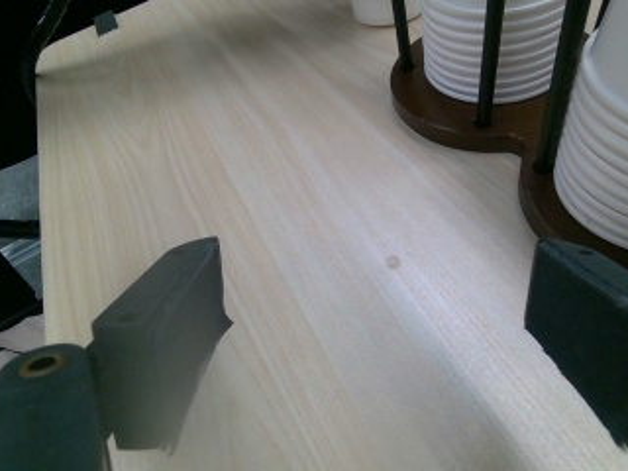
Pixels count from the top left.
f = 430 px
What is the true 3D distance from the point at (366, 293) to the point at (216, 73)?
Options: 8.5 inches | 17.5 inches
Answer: 8.5 inches
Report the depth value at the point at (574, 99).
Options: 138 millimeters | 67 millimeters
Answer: 138 millimeters
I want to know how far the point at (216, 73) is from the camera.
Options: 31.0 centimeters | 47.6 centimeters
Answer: 31.0 centimeters
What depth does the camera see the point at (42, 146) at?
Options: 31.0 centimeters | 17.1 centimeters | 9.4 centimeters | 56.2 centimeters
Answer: 31.0 centimeters
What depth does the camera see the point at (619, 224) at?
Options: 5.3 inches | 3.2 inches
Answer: 5.3 inches
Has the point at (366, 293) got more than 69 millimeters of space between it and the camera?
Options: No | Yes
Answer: Yes
